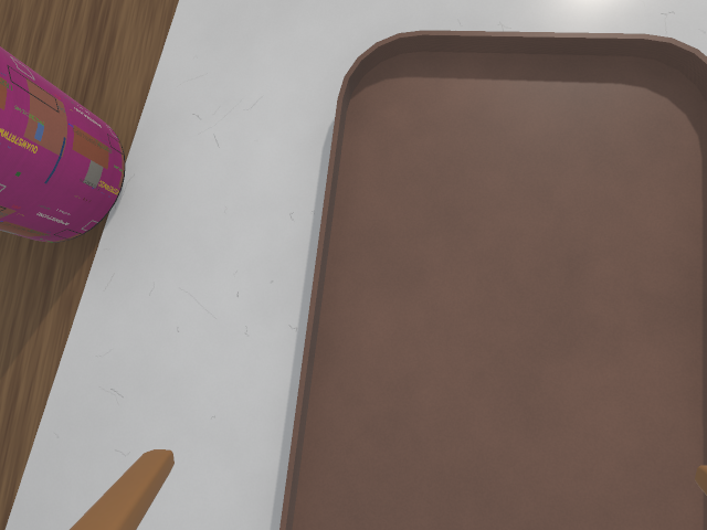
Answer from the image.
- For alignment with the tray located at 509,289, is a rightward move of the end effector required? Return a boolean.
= true
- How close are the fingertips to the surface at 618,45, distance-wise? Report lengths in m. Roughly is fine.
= 0.19
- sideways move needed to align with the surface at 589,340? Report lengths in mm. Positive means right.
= +72
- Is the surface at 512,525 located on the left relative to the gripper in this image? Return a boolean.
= false
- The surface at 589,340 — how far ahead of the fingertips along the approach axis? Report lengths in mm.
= 90
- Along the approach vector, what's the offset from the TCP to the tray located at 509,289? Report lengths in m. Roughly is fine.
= 0.10
